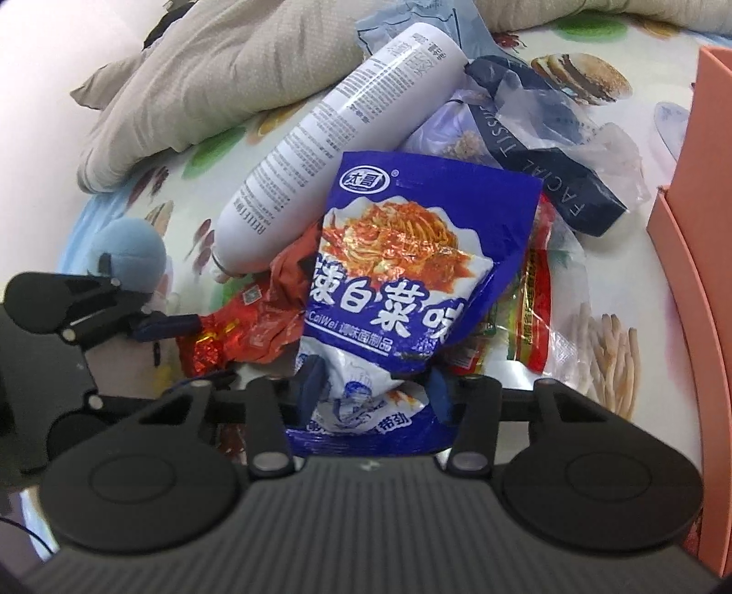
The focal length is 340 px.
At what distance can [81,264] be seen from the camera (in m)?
0.48

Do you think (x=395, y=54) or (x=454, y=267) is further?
(x=395, y=54)

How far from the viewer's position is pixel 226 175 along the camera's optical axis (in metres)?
0.35

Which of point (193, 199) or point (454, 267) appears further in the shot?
point (193, 199)

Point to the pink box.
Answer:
[700,229]

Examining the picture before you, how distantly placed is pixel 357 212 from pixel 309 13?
304mm

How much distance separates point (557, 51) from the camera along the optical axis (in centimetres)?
25.0

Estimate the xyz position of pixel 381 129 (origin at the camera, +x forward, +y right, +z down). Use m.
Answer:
(0.199, 0.007, -0.097)

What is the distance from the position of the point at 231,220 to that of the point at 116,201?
1.743ft

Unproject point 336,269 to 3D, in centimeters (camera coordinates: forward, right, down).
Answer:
(16.1, -1.6, -0.7)

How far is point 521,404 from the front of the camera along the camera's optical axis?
0.08 m

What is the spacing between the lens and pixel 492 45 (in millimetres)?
215

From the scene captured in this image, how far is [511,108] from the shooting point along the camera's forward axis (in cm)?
17.0

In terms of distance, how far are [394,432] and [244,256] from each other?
0.497 feet

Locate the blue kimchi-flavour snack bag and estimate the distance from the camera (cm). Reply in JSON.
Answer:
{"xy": [394, 283], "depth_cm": 15.2}

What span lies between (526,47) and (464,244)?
11.32 inches

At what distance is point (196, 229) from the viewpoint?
1.073ft

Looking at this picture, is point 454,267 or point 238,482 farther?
point 454,267

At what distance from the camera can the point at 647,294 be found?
0.457ft
